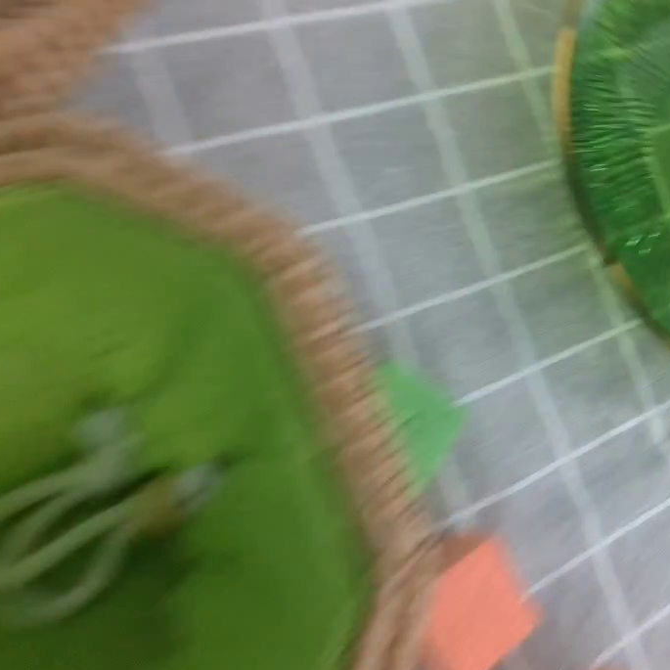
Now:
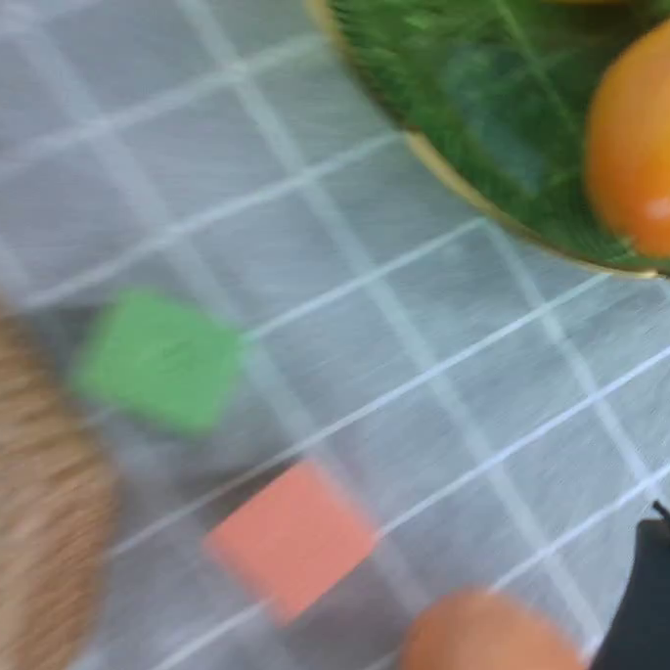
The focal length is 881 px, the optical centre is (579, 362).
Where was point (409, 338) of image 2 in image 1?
[546, 427]
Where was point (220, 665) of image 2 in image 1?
out of view
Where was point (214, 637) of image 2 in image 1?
out of view
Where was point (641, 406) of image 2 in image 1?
out of view
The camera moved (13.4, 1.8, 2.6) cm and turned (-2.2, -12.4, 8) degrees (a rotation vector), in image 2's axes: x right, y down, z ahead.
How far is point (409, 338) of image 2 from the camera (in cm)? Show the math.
Match in image 1: (546, 427)
Lens distortion: small
Corrected for the turn = (546, 427) rotated by (2.2, 12.4, -8) degrees = (745, 384)
Shift in x = 745 − 409 = 336 px
Pixels from centre = 745 − 579 = 166 px
Depth = (focal length × move right − pixels from centre × move ahead) / shift = (881 × 13.4 − 166 × 2.6) / 336 = (11805.4 − 431.6) / 336 = 11373.8 / 336 = 33.9 cm
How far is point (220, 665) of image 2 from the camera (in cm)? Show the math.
Match in image 1: out of view, so can't triangulate
Depth ≈ 30.8 cm
